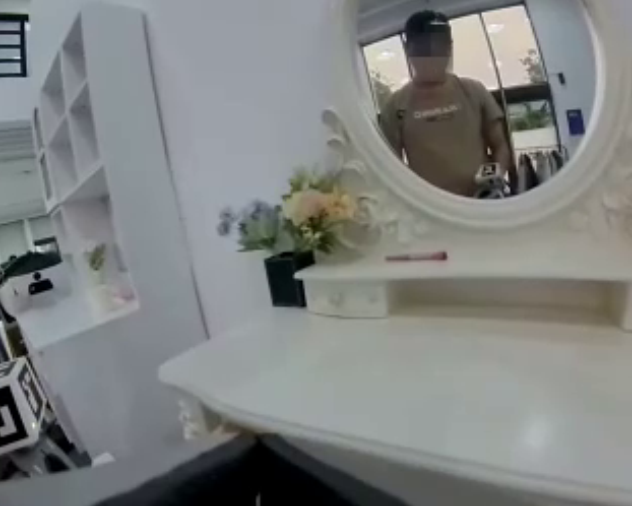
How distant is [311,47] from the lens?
66.5 cm

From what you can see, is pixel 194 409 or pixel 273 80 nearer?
pixel 194 409

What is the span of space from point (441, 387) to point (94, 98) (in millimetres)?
1228

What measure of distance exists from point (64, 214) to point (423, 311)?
1.58m

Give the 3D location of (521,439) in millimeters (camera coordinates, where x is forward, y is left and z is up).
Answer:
(239, -200, -167)

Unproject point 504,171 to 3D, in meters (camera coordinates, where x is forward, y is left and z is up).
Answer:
(0.540, -0.352, 0.153)

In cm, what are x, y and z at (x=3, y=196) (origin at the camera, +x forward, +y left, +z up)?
(258.2, 373.4, 81.1)

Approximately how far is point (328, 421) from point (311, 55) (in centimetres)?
74.0

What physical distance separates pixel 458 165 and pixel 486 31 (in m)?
0.27

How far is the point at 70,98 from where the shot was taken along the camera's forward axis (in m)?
0.95

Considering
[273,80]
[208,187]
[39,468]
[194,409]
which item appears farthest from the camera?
[208,187]

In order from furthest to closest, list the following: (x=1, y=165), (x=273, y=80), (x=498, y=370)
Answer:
(x=1, y=165)
(x=273, y=80)
(x=498, y=370)

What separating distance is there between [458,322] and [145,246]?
971 millimetres

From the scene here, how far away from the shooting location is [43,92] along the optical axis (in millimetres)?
1134

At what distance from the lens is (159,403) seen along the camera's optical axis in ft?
3.19

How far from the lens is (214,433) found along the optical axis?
0.46 metres

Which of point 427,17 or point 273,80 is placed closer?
point 427,17

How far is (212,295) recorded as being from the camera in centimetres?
108.6

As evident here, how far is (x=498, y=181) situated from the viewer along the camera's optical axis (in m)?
0.55

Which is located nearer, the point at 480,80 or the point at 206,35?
the point at 480,80

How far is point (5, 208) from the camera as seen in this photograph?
2.60m

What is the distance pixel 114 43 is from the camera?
0.88m

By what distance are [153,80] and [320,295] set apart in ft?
3.50
